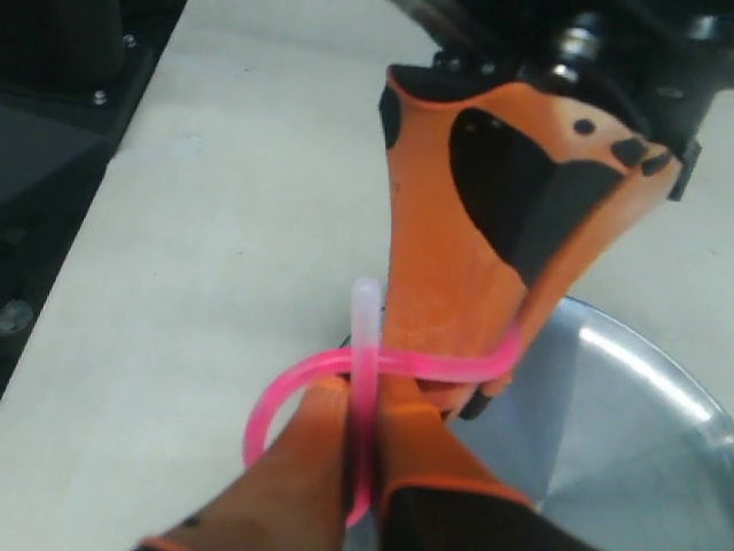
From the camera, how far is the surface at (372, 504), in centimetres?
10.3 centimetres.

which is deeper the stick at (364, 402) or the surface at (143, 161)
The surface at (143, 161).

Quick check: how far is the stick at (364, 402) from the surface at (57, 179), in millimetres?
352 millimetres.

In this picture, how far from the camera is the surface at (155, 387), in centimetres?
30.2 centimetres.

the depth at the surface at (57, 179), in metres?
0.379 metres.

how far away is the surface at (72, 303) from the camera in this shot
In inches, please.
12.7 inches.

